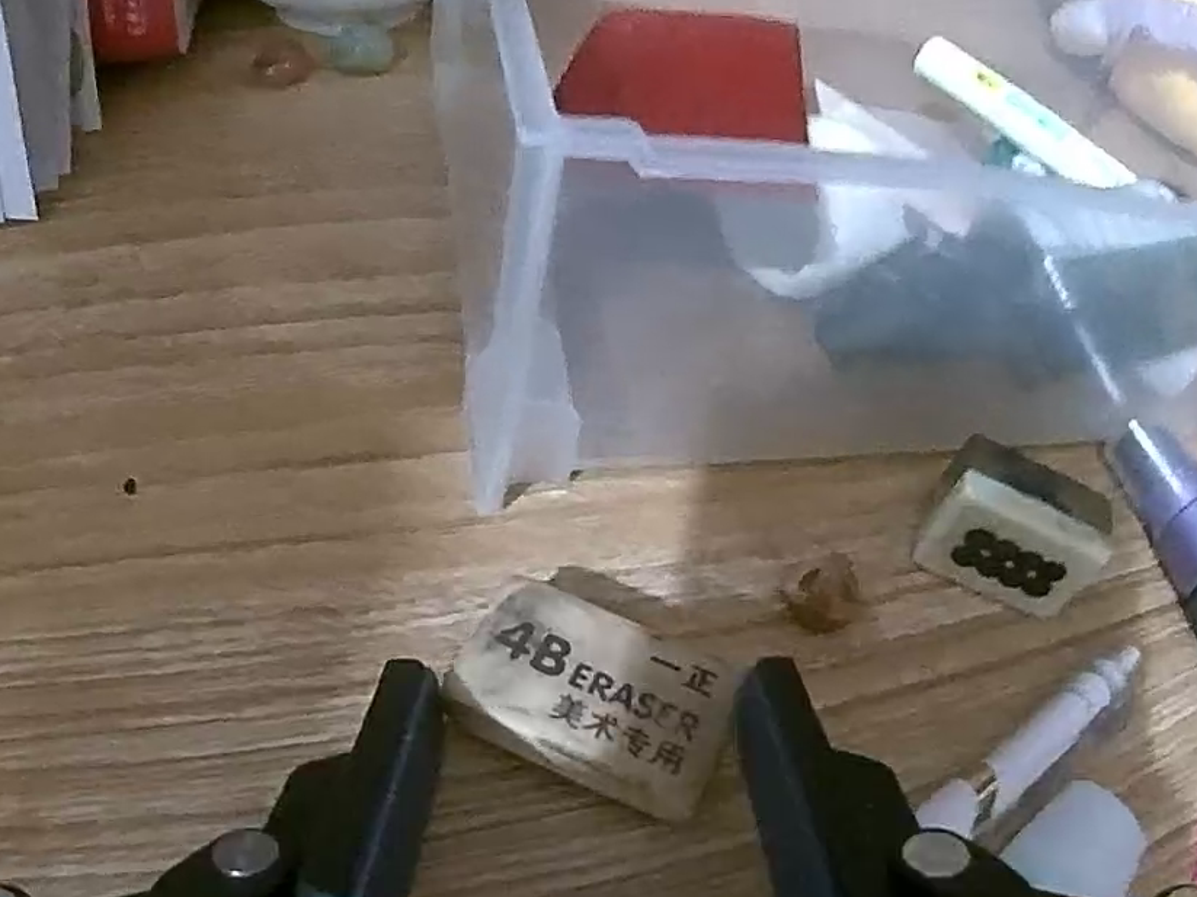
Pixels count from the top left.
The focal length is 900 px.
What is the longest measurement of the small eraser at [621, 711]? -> At its longest, the small eraser at [621, 711] measures roughly 4.0 cm.
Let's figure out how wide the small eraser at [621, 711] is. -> The small eraser at [621, 711] has a width of 2.5 cm.
